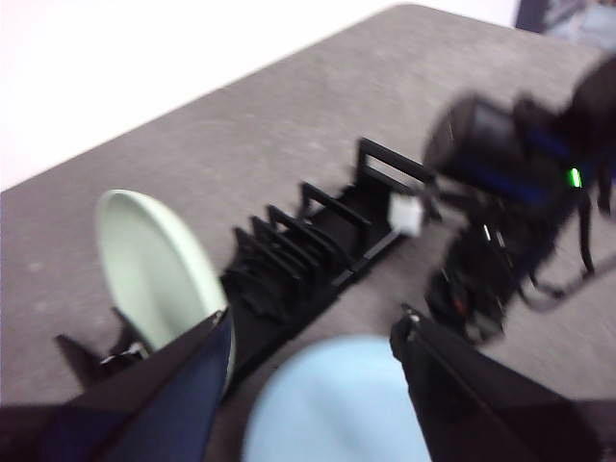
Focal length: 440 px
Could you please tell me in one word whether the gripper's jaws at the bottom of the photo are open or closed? Open
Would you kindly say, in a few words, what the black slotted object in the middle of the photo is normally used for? Holding dishes upright
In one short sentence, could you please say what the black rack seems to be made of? It seems to be made of plastic.
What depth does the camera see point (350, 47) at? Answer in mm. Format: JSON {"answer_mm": 915}
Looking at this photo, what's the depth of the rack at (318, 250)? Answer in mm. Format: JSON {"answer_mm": 451}
